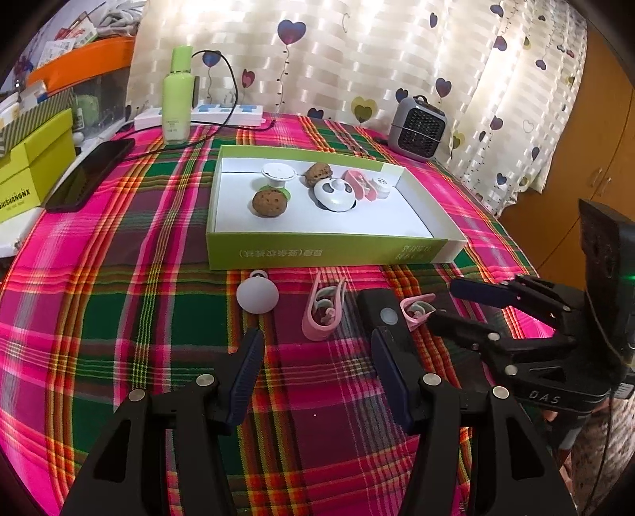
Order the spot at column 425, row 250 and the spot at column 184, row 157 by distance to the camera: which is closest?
The spot at column 425, row 250.
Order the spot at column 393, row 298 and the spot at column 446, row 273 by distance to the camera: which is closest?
The spot at column 393, row 298.
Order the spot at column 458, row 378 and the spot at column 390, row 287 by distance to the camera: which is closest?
The spot at column 458, row 378.
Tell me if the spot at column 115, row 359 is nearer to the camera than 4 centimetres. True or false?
False.
